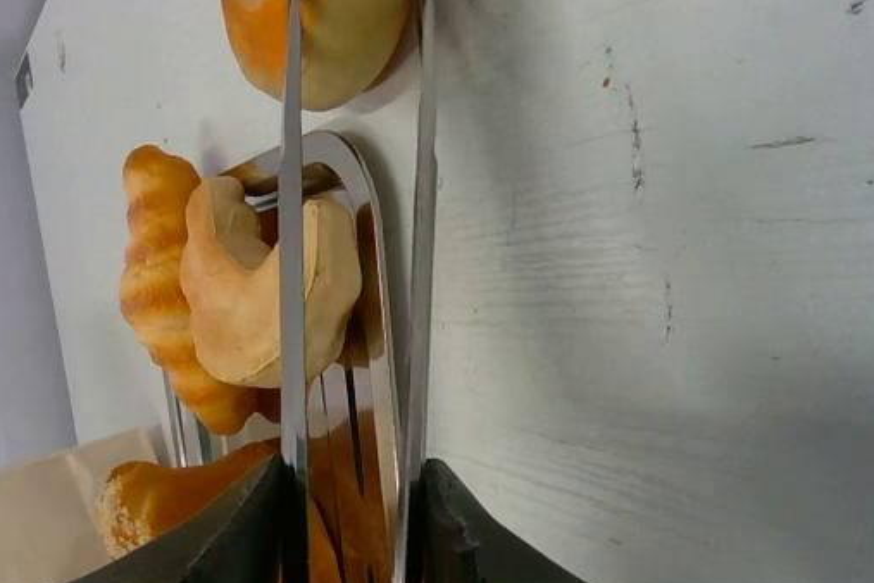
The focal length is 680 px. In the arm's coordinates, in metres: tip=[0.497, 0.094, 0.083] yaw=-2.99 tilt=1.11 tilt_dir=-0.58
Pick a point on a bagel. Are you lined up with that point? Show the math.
Bagel: pixel (333, 23)
Spot straight below the gripper: (552, 426)
Error right in the image ≈ -0.055 m
Error up in the image ≈ 0.106 m
Image right, in the arm's axes = (cos(yaw), sin(yaw)) = (cos(-2.99), sin(-2.99)) = (-0.989, -0.151)
Image up, in the arm's axes = (-sin(yaw), cos(yaw)) = (0.151, -0.989)
Move = error right · image right + error up · image up = -0.055 · (-0.989, -0.151) + 0.106 · (0.151, -0.989) = (0.070, -0.097) m
Goal = tip + move = (0.497, 0.094) + (0.070, -0.097) = (0.567, -0.003) m
Distance to move = √(0.070² + (-0.097)²) = 0.120 m
Lined up (within 0.02 m)? 0.120 ≥ 0.02, so no
